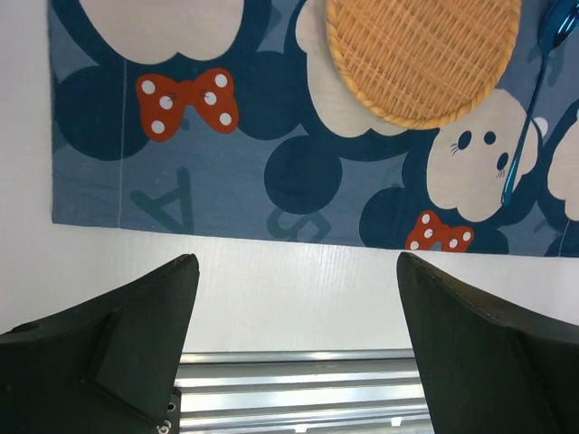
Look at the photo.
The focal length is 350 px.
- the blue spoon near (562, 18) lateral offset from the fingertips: 24.3 centimetres right
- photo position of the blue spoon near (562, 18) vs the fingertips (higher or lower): higher
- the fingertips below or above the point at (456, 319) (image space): above
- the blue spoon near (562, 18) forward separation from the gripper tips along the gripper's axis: 26.9 centimetres
